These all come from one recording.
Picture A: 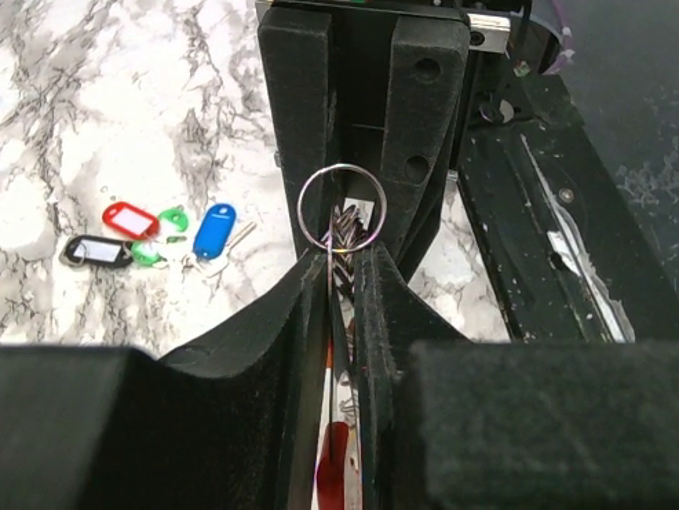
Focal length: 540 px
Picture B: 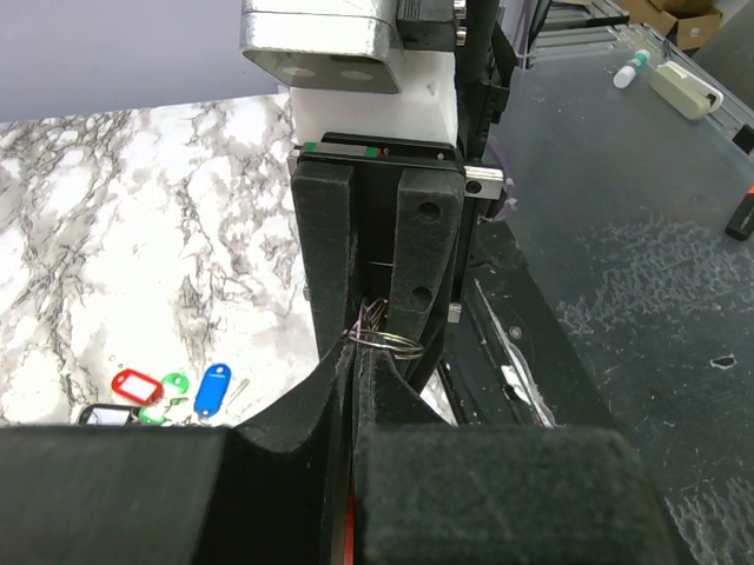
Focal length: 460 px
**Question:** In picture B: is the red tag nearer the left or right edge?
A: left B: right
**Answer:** A: left

